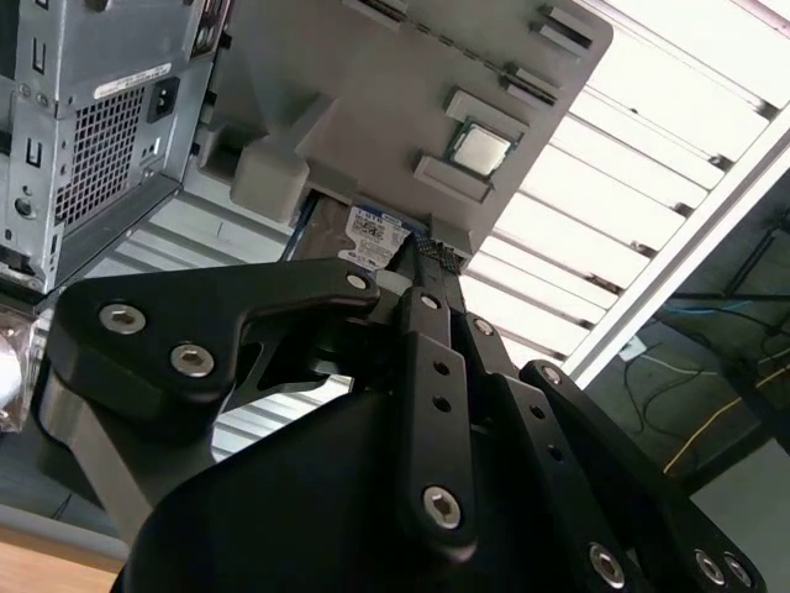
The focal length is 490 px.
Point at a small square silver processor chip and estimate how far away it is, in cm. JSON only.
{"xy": [478, 151], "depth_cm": 33.4}
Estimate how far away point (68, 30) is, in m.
0.165
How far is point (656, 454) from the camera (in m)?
1.676
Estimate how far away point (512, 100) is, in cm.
32.1
